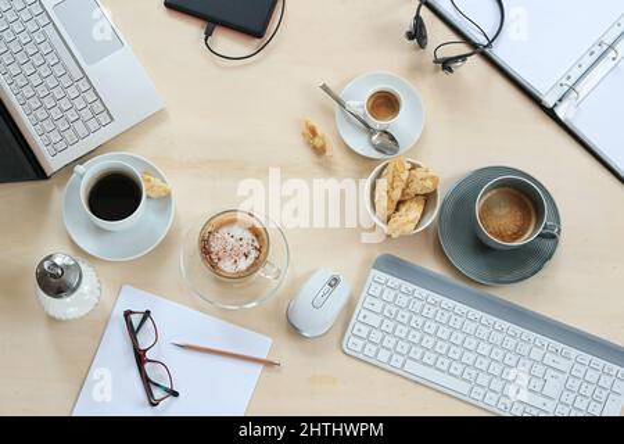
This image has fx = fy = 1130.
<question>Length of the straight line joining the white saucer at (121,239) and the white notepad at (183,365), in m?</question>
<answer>0.189 meters.</answer>
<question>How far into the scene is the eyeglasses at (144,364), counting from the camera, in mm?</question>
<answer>1511 millimeters.</answer>
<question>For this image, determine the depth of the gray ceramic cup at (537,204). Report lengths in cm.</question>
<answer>152.1 centimeters.</answer>
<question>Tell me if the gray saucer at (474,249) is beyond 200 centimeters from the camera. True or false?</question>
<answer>False.</answer>
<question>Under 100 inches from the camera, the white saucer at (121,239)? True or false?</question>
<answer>True.</answer>
